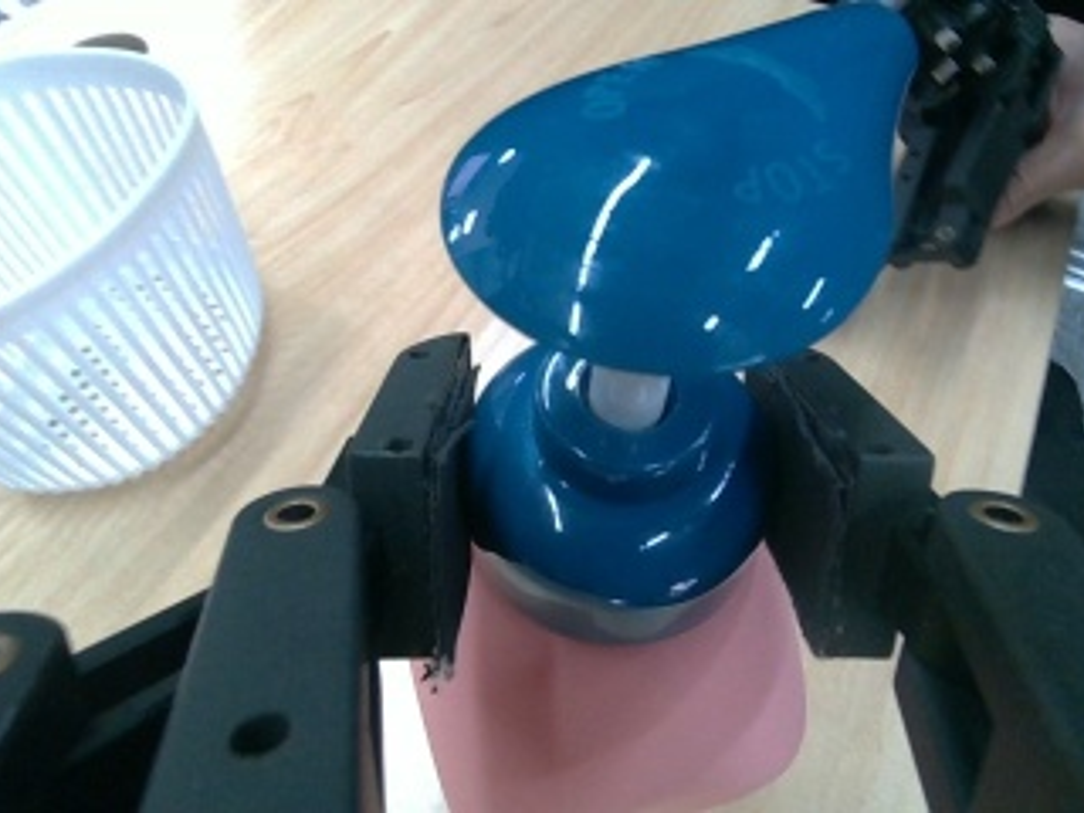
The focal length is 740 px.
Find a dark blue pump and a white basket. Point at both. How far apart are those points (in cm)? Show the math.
Dark blue pump: at (669, 194), depth ≈ 6.3 cm
White basket: at (55, 296), depth ≈ 19.7 cm
Gap across the image ≈ 14.6 cm
Depth gap = 19.7 - 6.3 = 13.4 cm
Straight-line distance = sqrt(gap across the image^2 + depth gap^2) = sqrt(14.6^2 + 13.4^2) = 19.8 cm
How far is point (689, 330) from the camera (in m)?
0.06
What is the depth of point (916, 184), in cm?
26.6
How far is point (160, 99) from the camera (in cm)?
26.5
